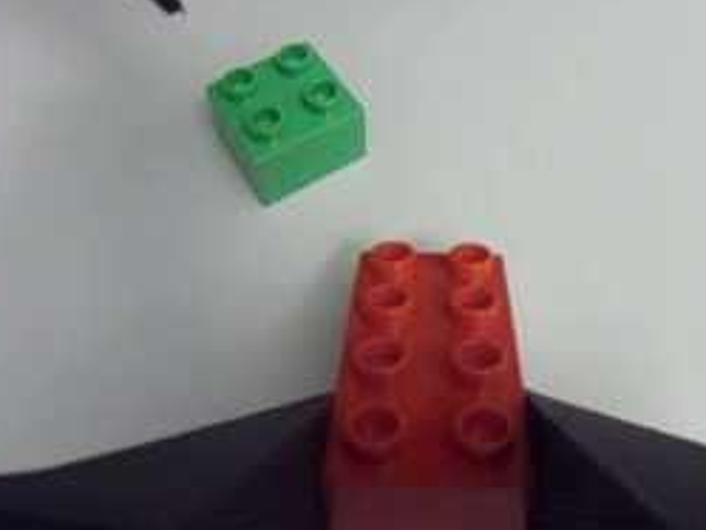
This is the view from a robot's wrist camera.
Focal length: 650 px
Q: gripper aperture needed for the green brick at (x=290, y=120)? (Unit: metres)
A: 0.034 m.
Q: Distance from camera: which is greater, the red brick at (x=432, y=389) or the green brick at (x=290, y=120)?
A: The green brick.
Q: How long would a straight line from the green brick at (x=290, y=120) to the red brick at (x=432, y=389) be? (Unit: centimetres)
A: 8.0 cm.
